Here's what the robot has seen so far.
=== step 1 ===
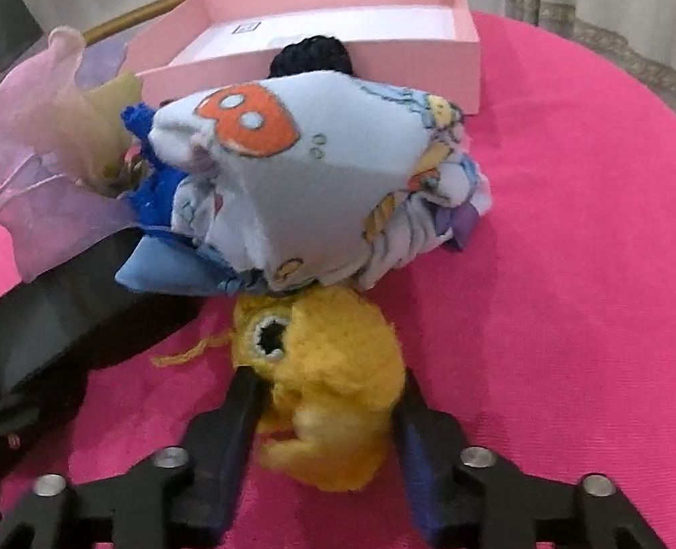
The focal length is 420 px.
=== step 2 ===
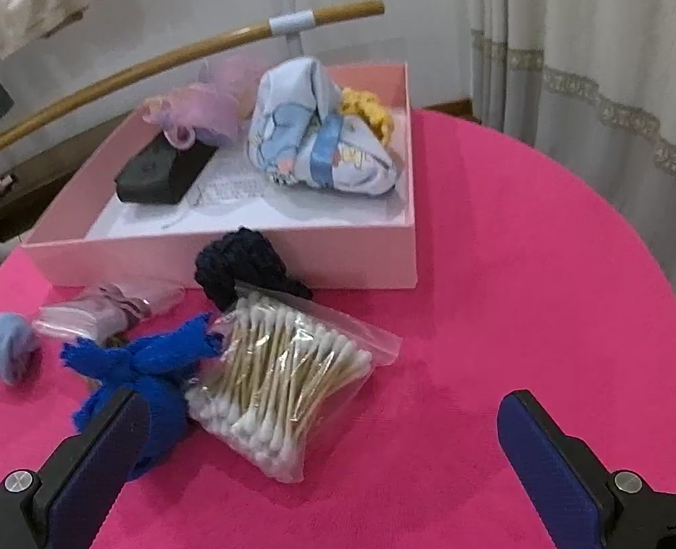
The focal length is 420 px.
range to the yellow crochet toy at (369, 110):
293 mm
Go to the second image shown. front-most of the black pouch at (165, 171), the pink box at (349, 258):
The pink box
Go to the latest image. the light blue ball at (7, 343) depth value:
203 mm
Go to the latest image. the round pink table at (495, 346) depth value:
199 mm
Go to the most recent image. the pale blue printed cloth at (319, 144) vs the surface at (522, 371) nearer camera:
The surface at (522, 371)
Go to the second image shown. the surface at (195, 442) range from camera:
184 mm
